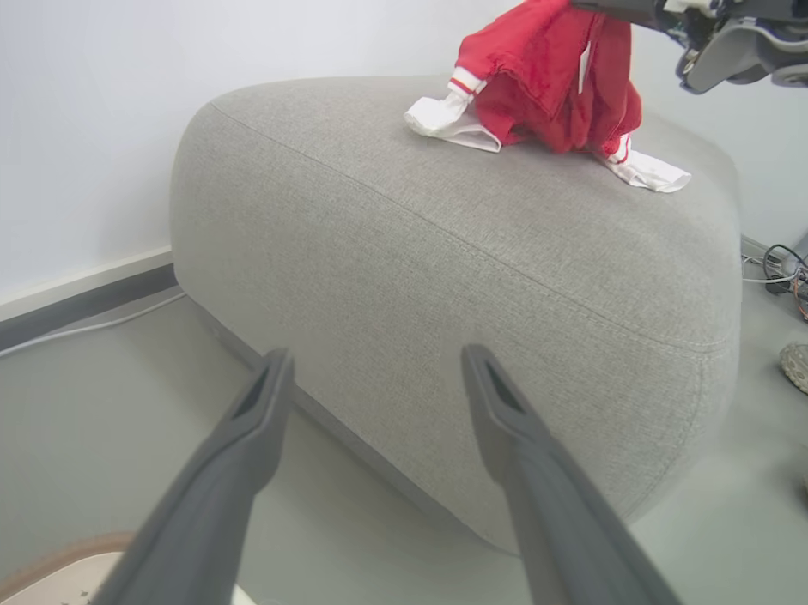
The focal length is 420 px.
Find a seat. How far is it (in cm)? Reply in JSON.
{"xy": [437, 232], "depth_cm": 31.3}
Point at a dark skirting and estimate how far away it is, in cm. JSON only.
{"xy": [8, 332], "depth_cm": 53.0}
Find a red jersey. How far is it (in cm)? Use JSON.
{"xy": [557, 93], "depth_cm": 33.8}
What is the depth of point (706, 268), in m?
0.320
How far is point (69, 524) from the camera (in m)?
0.396
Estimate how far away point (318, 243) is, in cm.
35.6
